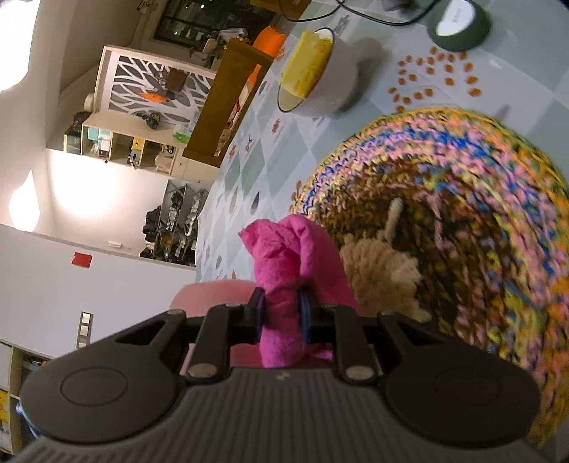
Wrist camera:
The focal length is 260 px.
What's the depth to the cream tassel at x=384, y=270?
The depth is 18 centimetres.
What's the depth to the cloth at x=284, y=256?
The depth is 13 centimetres.
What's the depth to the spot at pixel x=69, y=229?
The depth is 289 centimetres.
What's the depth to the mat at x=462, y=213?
The depth is 14 centimetres.
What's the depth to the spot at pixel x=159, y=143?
The depth is 243 centimetres.
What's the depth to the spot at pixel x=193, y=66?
The depth is 213 centimetres.
